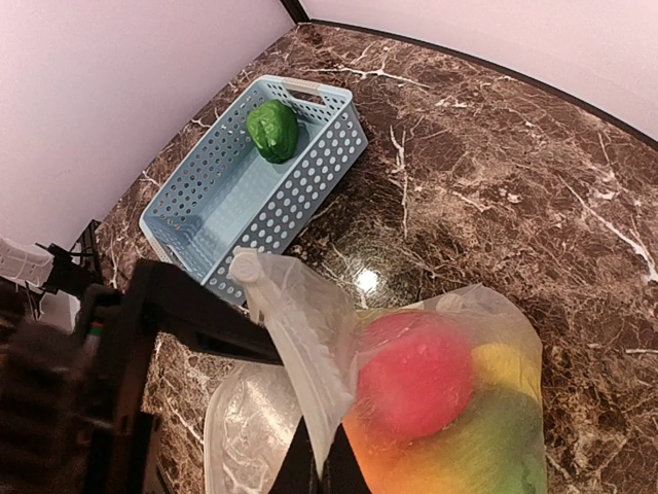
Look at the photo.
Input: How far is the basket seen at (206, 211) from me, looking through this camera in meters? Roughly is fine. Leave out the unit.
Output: 0.53
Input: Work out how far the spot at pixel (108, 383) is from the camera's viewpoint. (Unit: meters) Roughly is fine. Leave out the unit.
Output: 0.10
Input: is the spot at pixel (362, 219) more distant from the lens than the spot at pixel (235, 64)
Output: no
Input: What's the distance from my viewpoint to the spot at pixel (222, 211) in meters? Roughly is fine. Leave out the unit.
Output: 0.52
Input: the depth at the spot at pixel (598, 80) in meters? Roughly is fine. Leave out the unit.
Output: 0.30
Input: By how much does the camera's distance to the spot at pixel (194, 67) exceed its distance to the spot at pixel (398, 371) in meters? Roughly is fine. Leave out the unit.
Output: 0.52
